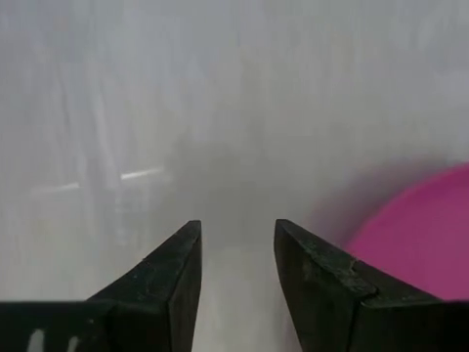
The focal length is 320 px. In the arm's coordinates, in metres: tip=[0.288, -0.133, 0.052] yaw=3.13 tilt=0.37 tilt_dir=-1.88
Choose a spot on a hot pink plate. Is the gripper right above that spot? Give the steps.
Hot pink plate: at (440, 239)
Where the gripper would land: (217, 213)
Gap right in the image ≈ 0.132 m
Gap up in the image ≈ -0.017 m
Image right, in the arm's axes = (cos(yaw), sin(yaw)) = (cos(3.13), sin(3.13)) = (-1.000, 0.012)
Image up, in the arm's axes = (-sin(yaw), cos(yaw)) = (-0.012, -1.000)
Move = gap right * image right + gap up * image up = 0.132 * (-1.000, 0.012) + (-0.017) * (-0.012, -1.000) = (-0.132, 0.019) m
New position = tip + move = (0.288, -0.133) + (-0.132, 0.019) = (0.156, -0.114) m
Length of the move = sqrt((-0.132)^2 + 0.019^2) = 0.133 m
Lined up (within 0.02 m)? 0.133 >= 0.02, so no
